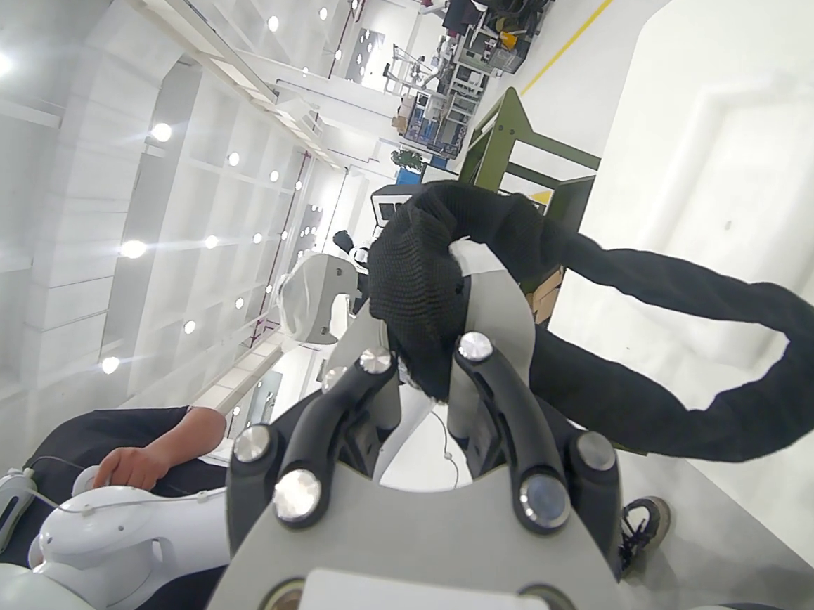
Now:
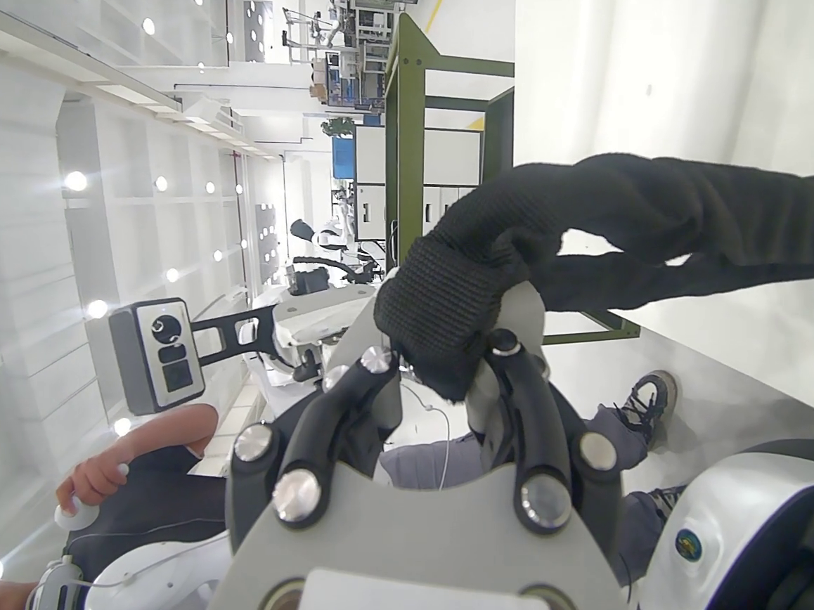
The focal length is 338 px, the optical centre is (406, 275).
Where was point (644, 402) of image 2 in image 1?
[633, 526]
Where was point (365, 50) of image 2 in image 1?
[454, 100]
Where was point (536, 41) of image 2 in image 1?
[629, 147]
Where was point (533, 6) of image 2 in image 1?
[635, 116]
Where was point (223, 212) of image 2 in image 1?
[277, 201]
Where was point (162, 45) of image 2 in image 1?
[278, 42]
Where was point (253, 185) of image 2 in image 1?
[312, 186]
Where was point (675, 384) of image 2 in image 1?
[669, 517]
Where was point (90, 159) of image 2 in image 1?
[181, 118]
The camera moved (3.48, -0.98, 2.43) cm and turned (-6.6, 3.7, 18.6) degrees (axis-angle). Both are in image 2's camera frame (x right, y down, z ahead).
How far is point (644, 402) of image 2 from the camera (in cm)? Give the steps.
In image 1: (633, 526)
Lens distortion: too large to triangulate
Depth ≈ 100.1 cm
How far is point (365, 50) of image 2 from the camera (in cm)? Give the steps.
In image 1: (454, 100)
Lens distortion: too large to triangulate
Depth ≈ 458.3 cm
